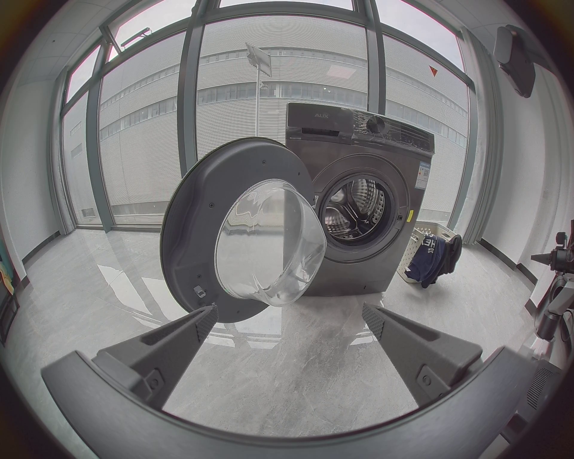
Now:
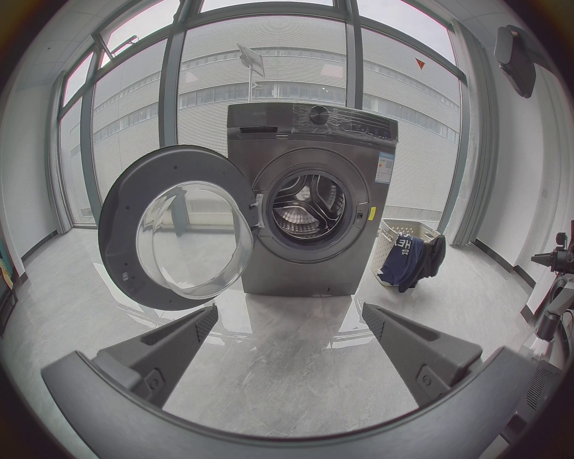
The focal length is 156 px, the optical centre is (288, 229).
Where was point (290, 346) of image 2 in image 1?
[337, 343]
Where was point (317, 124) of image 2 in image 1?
[374, 133]
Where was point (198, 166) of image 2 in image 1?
[281, 164]
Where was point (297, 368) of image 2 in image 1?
[348, 363]
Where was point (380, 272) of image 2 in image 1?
[408, 269]
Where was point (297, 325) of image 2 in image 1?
[339, 323]
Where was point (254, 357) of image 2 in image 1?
[305, 358]
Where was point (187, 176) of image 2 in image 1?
[271, 173]
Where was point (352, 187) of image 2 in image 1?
[396, 192]
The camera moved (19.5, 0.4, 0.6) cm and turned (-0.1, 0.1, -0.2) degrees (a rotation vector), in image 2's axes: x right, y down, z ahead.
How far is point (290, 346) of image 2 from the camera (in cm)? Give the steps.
Match in image 1: (337, 343)
Lens distortion: too large to triangulate
Estimated depth ≈ 54.3 cm
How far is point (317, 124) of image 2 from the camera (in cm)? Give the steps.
Match in image 1: (374, 133)
Lens distortion: too large to triangulate
Estimated depth ≈ 42.0 cm
